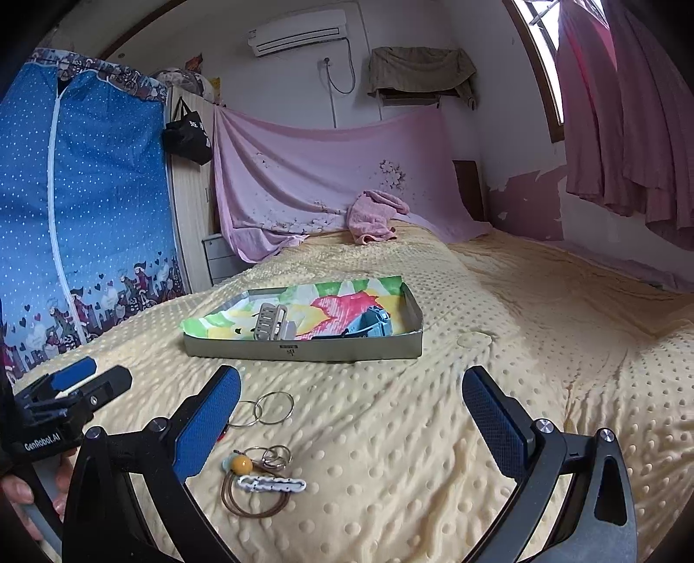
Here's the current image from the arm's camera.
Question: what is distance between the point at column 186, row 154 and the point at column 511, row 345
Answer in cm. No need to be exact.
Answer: 166

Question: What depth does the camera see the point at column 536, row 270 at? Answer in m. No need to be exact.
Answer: 0.72

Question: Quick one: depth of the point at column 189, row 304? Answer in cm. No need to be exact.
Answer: 55

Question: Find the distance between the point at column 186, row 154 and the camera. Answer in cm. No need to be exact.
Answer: 116

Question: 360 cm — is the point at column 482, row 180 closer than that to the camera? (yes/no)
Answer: yes

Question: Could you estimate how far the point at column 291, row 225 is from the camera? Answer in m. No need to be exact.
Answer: 1.48

